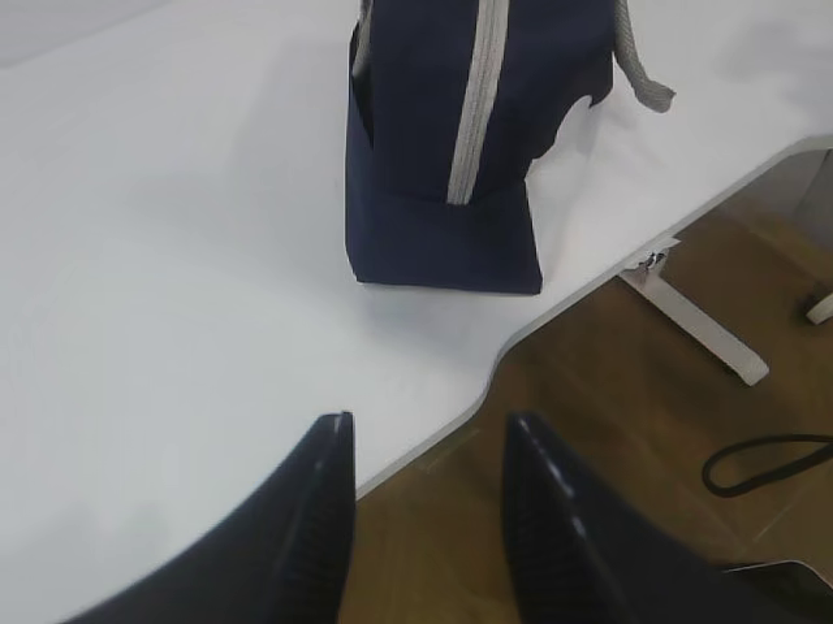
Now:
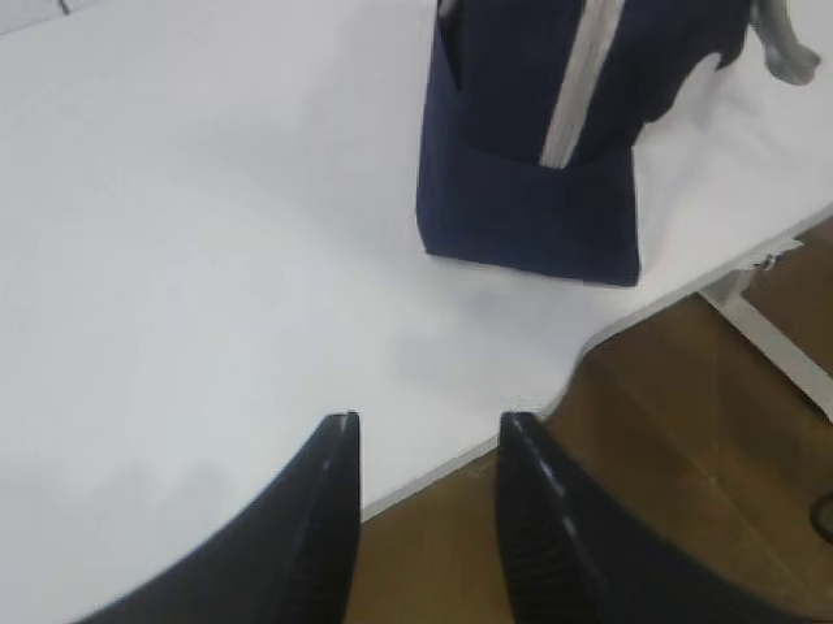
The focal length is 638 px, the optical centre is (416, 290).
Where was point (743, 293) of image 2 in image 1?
[660, 273]
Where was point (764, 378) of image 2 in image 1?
[684, 348]
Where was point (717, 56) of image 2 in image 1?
[588, 98]
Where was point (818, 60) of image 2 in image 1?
[672, 93]
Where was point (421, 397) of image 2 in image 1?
[364, 409]
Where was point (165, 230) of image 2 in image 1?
[114, 277]
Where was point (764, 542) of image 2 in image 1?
[694, 498]
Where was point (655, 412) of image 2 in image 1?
[589, 389]
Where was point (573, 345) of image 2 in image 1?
[492, 349]
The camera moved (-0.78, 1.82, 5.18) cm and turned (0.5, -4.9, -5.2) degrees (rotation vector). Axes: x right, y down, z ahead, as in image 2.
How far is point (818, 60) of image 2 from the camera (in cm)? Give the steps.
Same point in image 1: (672, 93)
Lens distortion: small
With the camera's turn undone = (672, 93) rotated by (-0.5, 4.9, 5.2) degrees = (754, 119)
Parallax in x = 754 - 818 = -64 px
Pixels from centre = 754 - 416 = 338 px
Depth = (focal length * move right - pixels from centre * move ahead) / parallax = (638 * (-0.78) - 338 * 5.18) / (-64) = (-497.64 - 1750.84) / (-64) = -2248.48 / (-64) = 35.1 cm
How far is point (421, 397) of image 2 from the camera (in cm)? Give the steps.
Same point in image 1: (364, 409)
Lens distortion: small
With the camera's turn undone = (364, 409) rotated by (-0.5, 4.9, 5.2) degrees = (408, 412)
Parallax in y = 412 - 397 = 15 px
Pixels from centre = 412 - 290 = 122 px
Depth = (focal length * move down - pixels from centre * move ahead) / parallax = (638 * 1.82 - 122 * 5.18) / 15 = (1161.16 - 631.96) / 15 = 529.2 / 15 = 35.3 cm
